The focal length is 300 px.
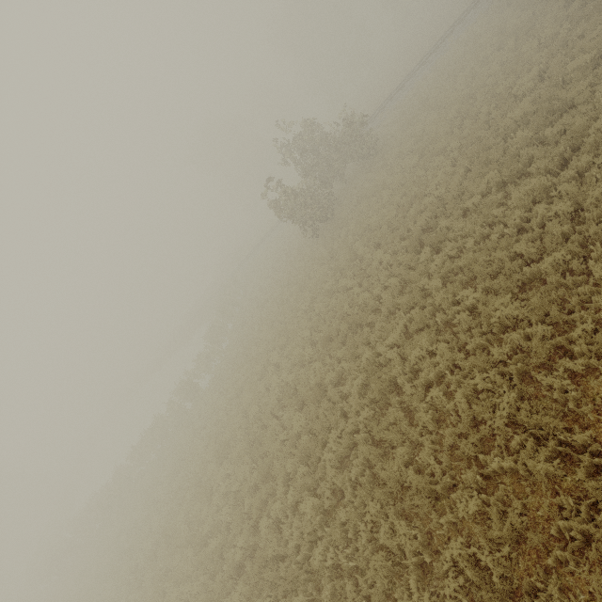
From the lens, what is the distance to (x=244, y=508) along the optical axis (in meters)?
11.8

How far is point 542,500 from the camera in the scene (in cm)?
534

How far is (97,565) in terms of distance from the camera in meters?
19.6

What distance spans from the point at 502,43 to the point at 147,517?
1341 inches

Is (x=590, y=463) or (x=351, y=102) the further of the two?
(x=351, y=102)

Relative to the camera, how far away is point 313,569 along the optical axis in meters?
7.57

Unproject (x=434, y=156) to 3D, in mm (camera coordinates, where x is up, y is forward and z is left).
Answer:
(7405, 15438, -6826)

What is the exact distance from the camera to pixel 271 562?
888cm

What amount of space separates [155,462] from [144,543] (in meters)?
7.34

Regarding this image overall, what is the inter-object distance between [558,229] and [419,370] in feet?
16.8

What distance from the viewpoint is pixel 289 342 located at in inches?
666

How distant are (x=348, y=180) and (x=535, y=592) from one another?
25576 millimetres

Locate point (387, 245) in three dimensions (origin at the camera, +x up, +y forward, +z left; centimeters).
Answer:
(262, 1432, -409)

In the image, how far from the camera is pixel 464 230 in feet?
34.2

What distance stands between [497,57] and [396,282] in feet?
48.5

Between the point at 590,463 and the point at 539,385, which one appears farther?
the point at 539,385

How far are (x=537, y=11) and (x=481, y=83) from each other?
4.84 meters

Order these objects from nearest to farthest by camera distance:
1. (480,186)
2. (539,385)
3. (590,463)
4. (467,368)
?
(590,463)
(539,385)
(467,368)
(480,186)

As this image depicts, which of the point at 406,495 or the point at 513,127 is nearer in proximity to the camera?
the point at 406,495

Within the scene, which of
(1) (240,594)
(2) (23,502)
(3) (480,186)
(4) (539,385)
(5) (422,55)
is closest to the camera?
(4) (539,385)

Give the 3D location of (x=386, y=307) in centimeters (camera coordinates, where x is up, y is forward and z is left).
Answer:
(-24, 1162, -329)

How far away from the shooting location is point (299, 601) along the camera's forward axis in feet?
24.0
